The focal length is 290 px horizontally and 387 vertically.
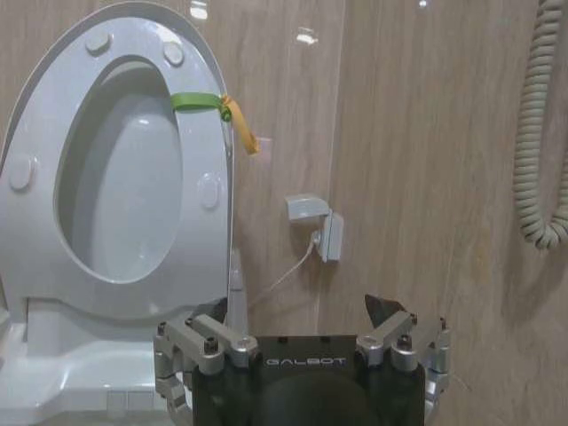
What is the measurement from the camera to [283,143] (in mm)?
875

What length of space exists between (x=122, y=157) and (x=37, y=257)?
0.606 ft

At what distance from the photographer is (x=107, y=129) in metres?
0.53

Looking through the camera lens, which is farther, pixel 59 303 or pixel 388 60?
pixel 388 60

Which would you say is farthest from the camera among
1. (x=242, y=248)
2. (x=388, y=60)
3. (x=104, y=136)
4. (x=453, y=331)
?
(x=242, y=248)

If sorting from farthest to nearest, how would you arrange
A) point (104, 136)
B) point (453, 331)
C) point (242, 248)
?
point (242, 248)
point (104, 136)
point (453, 331)

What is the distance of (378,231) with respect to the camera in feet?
1.99

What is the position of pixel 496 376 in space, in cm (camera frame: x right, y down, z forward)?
(24.4, 13.9, 32.7)

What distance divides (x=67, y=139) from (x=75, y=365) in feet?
0.95

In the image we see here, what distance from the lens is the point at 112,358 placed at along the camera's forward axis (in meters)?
0.51

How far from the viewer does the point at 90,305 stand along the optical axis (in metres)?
0.49

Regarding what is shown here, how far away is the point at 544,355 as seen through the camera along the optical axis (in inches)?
11.04

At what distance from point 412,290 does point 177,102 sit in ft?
1.55

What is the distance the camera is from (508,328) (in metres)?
0.32

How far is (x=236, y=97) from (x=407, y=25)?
0.48m

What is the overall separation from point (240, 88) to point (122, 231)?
45.8 cm

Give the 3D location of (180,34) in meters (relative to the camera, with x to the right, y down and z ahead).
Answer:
(-0.201, -0.261, 0.542)

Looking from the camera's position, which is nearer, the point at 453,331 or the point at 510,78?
the point at 510,78

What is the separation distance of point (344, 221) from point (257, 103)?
0.36m

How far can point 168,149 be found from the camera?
56.5cm

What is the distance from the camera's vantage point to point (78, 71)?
1.587 ft

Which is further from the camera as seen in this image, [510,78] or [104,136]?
[104,136]

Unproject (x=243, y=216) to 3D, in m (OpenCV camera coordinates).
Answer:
(-0.130, -0.002, 0.873)
